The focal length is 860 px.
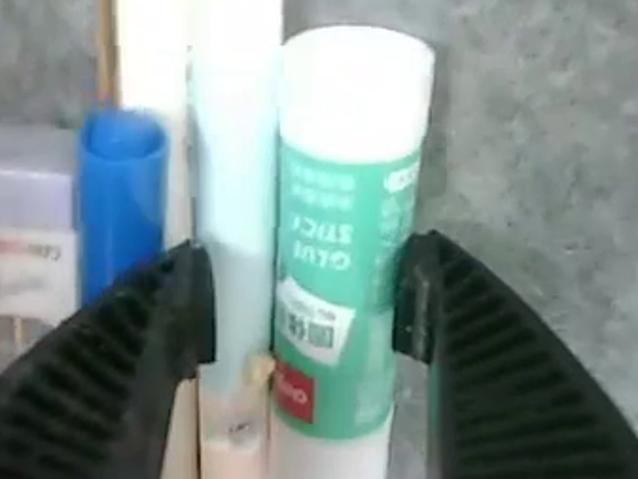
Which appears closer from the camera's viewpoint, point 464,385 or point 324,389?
point 464,385

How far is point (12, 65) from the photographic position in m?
0.118

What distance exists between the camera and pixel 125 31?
0.362 ft

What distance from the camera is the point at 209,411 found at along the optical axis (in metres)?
0.142

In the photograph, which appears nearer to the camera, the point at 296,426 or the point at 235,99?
the point at 235,99

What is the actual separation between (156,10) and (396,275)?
0.051 metres

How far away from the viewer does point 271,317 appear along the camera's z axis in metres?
0.135

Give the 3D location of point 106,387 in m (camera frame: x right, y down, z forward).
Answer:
(-0.025, 0.017, 0.102)

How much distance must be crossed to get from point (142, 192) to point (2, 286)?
0.029m

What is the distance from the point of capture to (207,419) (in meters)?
0.143

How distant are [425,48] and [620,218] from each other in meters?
0.042

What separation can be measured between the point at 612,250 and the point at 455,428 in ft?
0.183

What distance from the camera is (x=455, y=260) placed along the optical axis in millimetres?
122

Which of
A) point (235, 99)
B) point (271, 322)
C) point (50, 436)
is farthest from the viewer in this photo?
point (271, 322)

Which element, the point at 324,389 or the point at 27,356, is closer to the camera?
the point at 27,356

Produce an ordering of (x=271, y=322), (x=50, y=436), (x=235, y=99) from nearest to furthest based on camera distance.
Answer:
(x=50, y=436) → (x=235, y=99) → (x=271, y=322)

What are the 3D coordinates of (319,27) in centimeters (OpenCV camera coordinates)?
(0.0, -2.9, 11.6)

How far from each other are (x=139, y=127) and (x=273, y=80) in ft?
0.064

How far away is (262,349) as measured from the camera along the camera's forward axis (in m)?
0.137

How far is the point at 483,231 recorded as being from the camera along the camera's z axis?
135 mm

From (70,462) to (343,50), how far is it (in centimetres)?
6.0

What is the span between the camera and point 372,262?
12.2 cm

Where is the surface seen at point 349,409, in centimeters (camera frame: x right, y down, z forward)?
(0.5, 2.6, 13.5)
